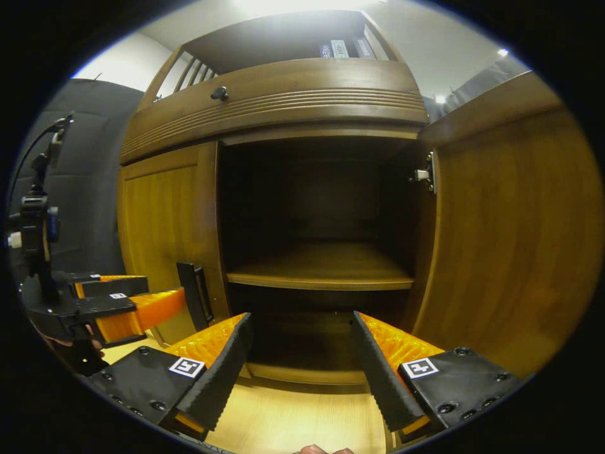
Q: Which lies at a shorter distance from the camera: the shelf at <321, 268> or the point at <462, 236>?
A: The nearer one is the point at <462, 236>.
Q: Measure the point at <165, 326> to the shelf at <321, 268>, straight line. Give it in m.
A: About 0.378 meters, straight-line.
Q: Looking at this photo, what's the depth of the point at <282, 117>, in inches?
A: Roughly 8.7 inches.
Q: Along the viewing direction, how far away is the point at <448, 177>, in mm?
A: Maybe 158 millimeters.
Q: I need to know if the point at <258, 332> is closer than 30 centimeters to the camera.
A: No.
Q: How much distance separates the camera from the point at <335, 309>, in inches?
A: 24.4 inches from the camera.
